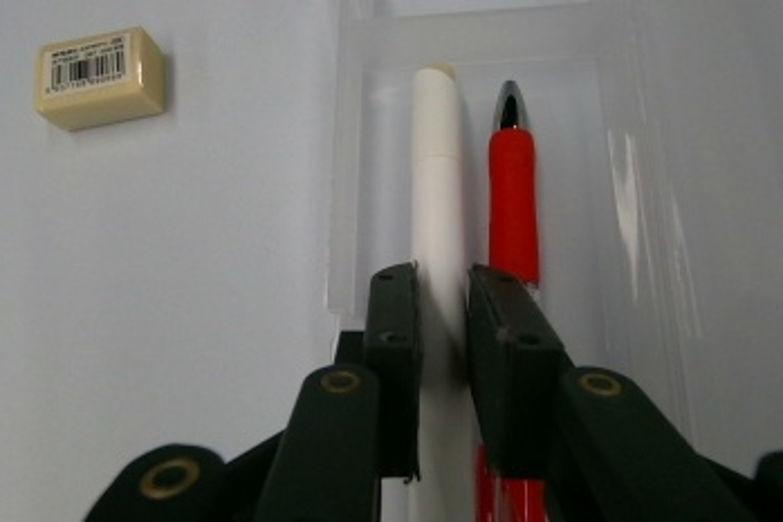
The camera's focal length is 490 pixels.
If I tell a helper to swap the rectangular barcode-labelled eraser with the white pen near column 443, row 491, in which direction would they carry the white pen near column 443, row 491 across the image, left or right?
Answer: left
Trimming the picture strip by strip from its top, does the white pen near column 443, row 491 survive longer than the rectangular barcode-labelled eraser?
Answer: yes
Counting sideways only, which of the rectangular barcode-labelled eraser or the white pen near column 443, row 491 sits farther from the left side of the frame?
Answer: the white pen
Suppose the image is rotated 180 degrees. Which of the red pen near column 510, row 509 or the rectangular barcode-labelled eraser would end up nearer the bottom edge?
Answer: the rectangular barcode-labelled eraser
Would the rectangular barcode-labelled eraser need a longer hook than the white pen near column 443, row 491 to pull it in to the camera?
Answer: yes
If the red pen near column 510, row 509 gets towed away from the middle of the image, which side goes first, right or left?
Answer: right
